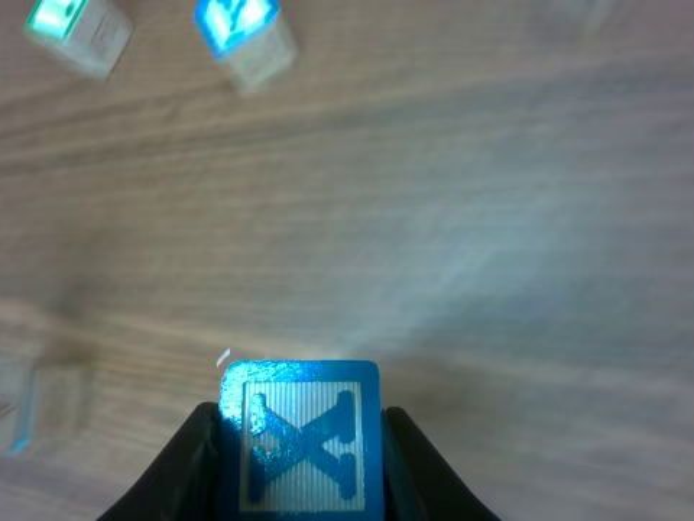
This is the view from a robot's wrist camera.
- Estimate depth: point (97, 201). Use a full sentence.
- The distance between the lens and point (97, 201) is 22.3cm.
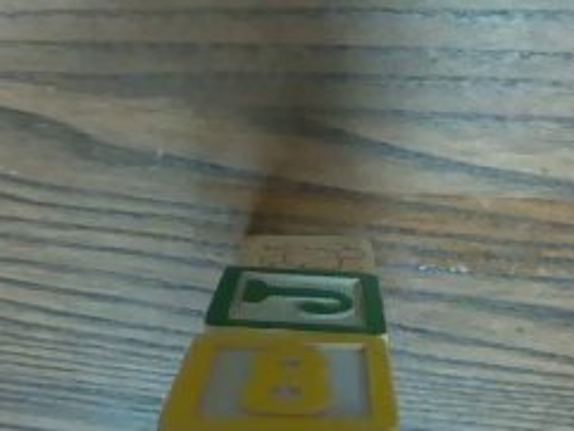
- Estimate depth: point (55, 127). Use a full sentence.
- The distance between the lens and point (55, 127) is 17.7cm.
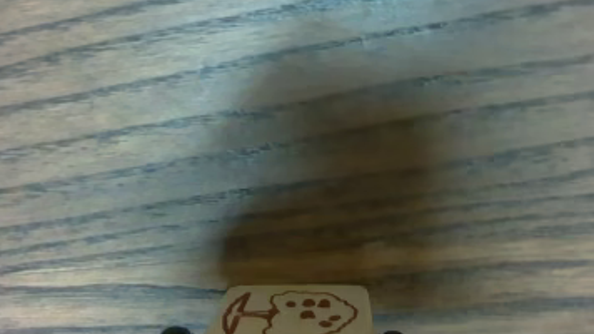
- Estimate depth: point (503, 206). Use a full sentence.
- The distance between the lens and point (503, 206) is 11.0cm.
